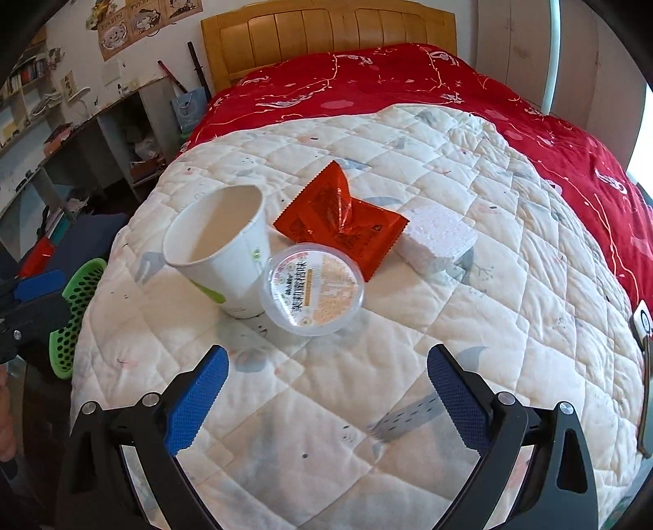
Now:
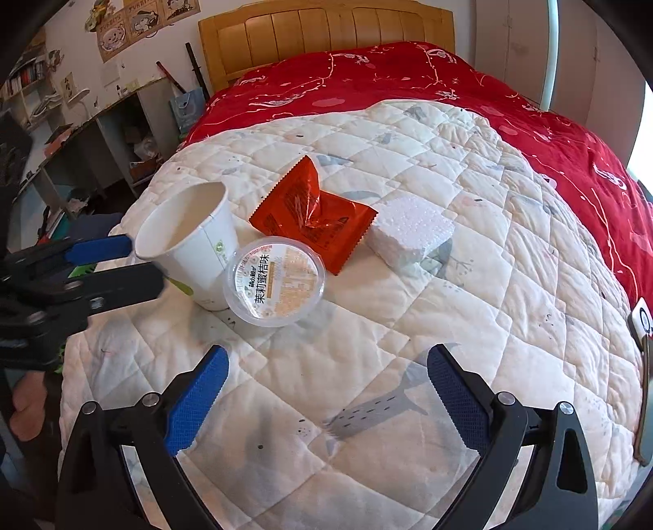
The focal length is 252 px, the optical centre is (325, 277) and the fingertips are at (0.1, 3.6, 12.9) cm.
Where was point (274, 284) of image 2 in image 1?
[312, 292]
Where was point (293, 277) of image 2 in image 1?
[331, 285]
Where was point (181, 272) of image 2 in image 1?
[215, 279]
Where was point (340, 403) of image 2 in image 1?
[384, 408]
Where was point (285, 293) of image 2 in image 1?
[324, 301]
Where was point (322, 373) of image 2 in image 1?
[363, 379]
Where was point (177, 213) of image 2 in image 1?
[205, 217]
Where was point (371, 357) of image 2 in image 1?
[409, 362]
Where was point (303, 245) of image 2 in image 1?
[339, 252]
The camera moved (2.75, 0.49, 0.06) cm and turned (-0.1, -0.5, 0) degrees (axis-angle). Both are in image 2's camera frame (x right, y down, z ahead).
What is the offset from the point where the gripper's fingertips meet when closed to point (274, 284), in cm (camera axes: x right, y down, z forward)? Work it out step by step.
In image 1: (312, 292)
Lens distortion: small
With the camera's turn undone = (312, 292) rotated by (0.1, 0.5, 0) degrees = (314, 292)
Disparity in x = 314 − 274 = 40 px
Pixels from centre = 314 − 325 = -11 px
Depth = (focal length × move right − pixels from centre × move ahead) ÷ disparity = (252 × 2.75 − (-11) × 0.06) ÷ 40 = (693 − (-0.66)) ÷ 40 = 693.66 ÷ 40 = 17.3 cm
Right of the camera = (x − centre x) × depth ÷ focal length = (274 − 325) × 17.3 ÷ 252 = -3.5 cm
Down from the camera = (y − centre y) × depth ÷ focal length = (284 − 277) × 17.3 ÷ 252 = 0.5 cm
Offset = (right, down, depth) − fingertips = (-3.5, 0.5, 17.3) − (0.1, 3.6, 12.9) = (-3.6, -3.1, 4.4) cm
Would closing now pinch that exact spot? no
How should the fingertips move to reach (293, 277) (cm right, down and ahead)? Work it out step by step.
In image 1: (331, 285)
Lens distortion: small
With the camera's turn undone = (331, 285) rotated by (0.1, 0.5, 0) degrees = (333, 285)
Disparity in x = 333 − 293 = 40 px
Pixels from centre = 333 − 325 = 8 px
Depth = (focal length × move right − pixels from centre × move ahead) ÷ disparity = (252 × 2.75 − 8 × 0.06) ÷ 40 = (693 − 0.48) ÷ 40 = 692.52 ÷ 40 = 17.3 cm
Right of the camera = (x − centre x) × depth ÷ focal length = (293 − 325) × 17.3 ÷ 252 = -2.2 cm
Down from the camera = (y − centre y) × depth ÷ focal length = (277 − 277) × 17.3 ÷ 252 = 0.0 cm
Offset = (right, down, depth) − fingertips = (-2.2, 0.0, 17.3) − (0.1, 3.6, 12.9) = (-2.3, -3.6, 4.4) cm
Would closing now pinch that exact spot? no
